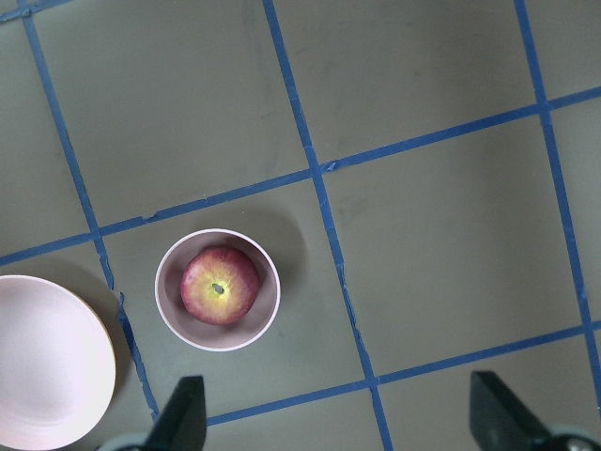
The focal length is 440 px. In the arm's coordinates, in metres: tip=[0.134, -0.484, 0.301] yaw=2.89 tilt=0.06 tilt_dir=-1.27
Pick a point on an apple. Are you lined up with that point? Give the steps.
Apple: pixel (220, 286)
Where the gripper would land: (325, 266)
Gap right in the picture ≈ -0.098 m
Gap up in the picture ≈ -0.009 m
Picture right, in the arm's axes = (cos(yaw), sin(yaw)) = (cos(2.89), sin(2.89)) = (-0.969, 0.249)
Picture up, in the arm's axes = (-sin(yaw), cos(yaw)) = (-0.249, -0.969)
Move = gap right × picture right + gap up × picture up = -0.098 × (-0.969, 0.249) + (-0.009) × (-0.249, -0.969) = (0.097, -0.016) m
Target = tip + move = (0.134, -0.484) + (0.097, -0.016) = (0.231, -0.500) m
Distance to move = √(0.097² + (-0.016)²) = 0.098 m
Lined up (within 0.02 m)? 0.098 ≥ 0.02, so no
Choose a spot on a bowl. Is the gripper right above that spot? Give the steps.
Bowl: pixel (230, 337)
Where the gripper would land: (325, 266)
Gap right in the picture ≈ -0.097 m
Gap up in the picture ≈ -0.066 m
Picture right, in the arm's axes = (cos(yaw), sin(yaw)) = (cos(2.89), sin(2.89)) = (-0.969, 0.249)
Picture up, in the arm's axes = (-sin(yaw), cos(yaw)) = (-0.249, -0.969)
Move = gap right × picture right + gap up × picture up = -0.097 × (-0.969, 0.249) + (-0.066) × (-0.249, -0.969) = (0.110, 0.040) m
Target = tip + move = (0.134, -0.484) + (0.110, 0.040) = (0.244, -0.444) m
Distance to move = √(0.110² + 0.040²) = 0.117 m
Lined up (within 0.02 m)? 0.117 ≥ 0.02, so no
